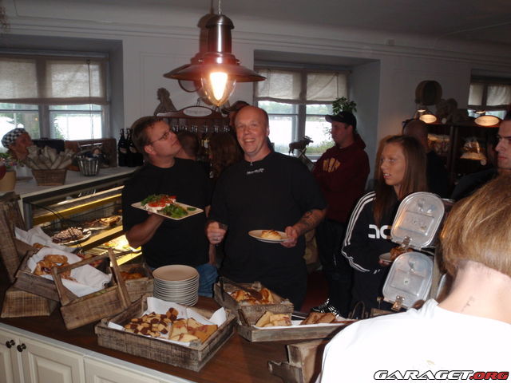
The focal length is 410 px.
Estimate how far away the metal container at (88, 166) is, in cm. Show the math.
Opposite edges: (77, 163), (99, 163)
True span ≈ 16.7 cm
Span in pixels = 99 − 77 = 22 px
Depth = focal length × true span / span in pixels = 410 × 16.7 / 22 = 311.2 cm
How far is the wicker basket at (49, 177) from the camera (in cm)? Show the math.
Opposite edges: (32, 175), (66, 175)
True span ≈ 22.1 cm
Span in pixels = 66 − 32 = 34 px
Depth = focal length × true span / span in pixels = 410 × 22.1 / 34 = 266.5 cm
